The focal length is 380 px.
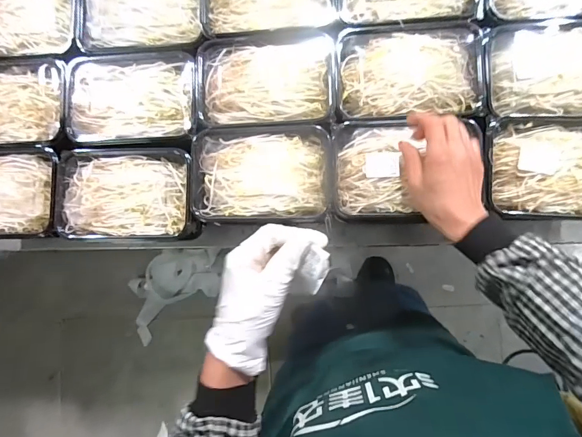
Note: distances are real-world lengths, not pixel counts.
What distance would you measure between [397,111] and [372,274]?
3.057 ft

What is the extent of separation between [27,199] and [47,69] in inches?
7.42

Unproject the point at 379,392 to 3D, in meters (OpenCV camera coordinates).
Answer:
(0.078, 0.154, 0.339)

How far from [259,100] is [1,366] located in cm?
158.5

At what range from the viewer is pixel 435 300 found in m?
1.31

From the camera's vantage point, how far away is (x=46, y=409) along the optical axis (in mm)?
1392

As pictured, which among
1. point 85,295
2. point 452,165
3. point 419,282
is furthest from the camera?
point 85,295

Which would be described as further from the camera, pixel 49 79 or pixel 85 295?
pixel 85 295

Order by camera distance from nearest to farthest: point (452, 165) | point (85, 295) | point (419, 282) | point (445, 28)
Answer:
1. point (452, 165)
2. point (445, 28)
3. point (419, 282)
4. point (85, 295)

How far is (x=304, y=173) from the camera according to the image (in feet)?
1.60

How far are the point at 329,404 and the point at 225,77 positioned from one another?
412 mm

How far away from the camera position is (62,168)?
0.51 meters

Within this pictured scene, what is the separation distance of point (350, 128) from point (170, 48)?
0.907 ft

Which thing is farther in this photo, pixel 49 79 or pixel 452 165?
pixel 49 79

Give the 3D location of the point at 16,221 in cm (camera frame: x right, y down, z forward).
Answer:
(-38.1, 0.4, 51.6)

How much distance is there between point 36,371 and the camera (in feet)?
4.63

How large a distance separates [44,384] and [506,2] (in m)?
1.76

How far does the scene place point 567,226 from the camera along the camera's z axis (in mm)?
574

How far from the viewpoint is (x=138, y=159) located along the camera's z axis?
1.676ft

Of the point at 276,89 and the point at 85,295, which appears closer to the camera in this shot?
the point at 276,89

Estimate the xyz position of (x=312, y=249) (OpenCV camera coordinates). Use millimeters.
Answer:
(19, 27, 342)

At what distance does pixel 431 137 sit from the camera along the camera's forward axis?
1.342 feet

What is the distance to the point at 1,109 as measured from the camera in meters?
0.53
